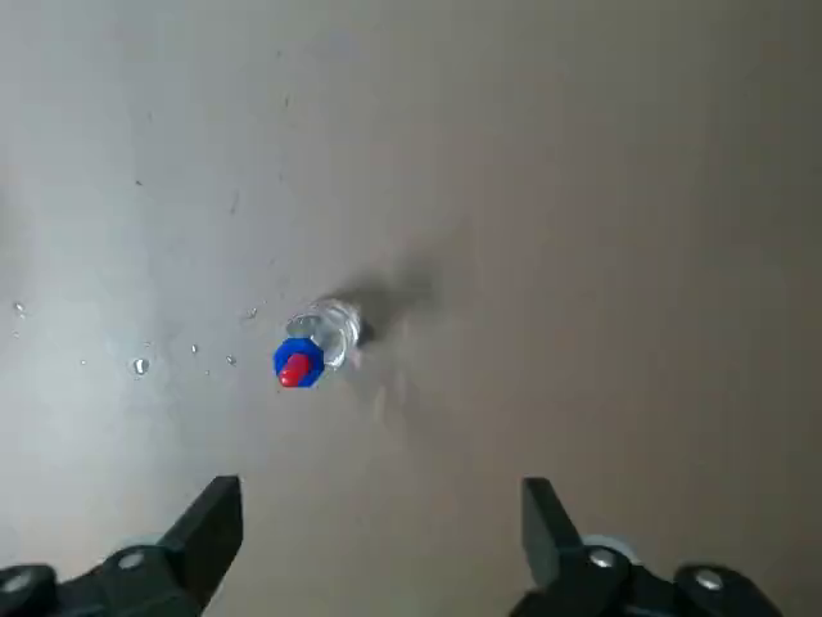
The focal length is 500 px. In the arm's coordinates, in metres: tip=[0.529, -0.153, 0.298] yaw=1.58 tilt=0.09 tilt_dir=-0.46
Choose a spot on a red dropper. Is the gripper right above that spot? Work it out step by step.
Red dropper: pixel (298, 366)
Spot straight below the gripper: (417, 308)
Error right in the image ≈ -0.077 m
Error up in the image ≈ -0.018 m
Image right, in the arm's axes = (cos(yaw), sin(yaw)) = (cos(1.58), sin(1.58)) = (-0.009, 1.000)
Image up, in the arm's axes = (-sin(yaw), cos(yaw)) = (-1.000, -0.009)
Move = error right × image right + error up × image up = -0.077 × (-0.009, 1.000) + (-0.018) × (-1.000, -0.009) = (0.019, -0.077) m
Goal = tip + move = (0.529, -0.153) + (0.019, -0.077) = (0.548, -0.230) m
Length of the move = √(0.019² + (-0.077)²) = 0.079 m
Lined up (within 0.02 m)? 0.079 ≥ 0.02, so no
